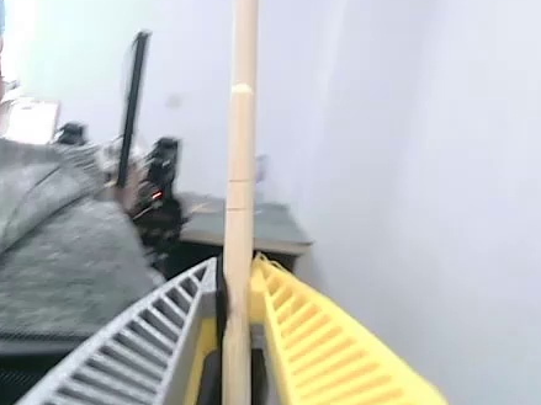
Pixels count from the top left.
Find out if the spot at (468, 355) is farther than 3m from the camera no
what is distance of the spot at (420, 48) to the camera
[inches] about 59.6in
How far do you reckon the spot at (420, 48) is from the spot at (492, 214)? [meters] about 0.560m
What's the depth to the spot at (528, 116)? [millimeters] about 1099mm
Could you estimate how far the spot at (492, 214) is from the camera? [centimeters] about 117.6cm
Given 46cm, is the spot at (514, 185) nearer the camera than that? no
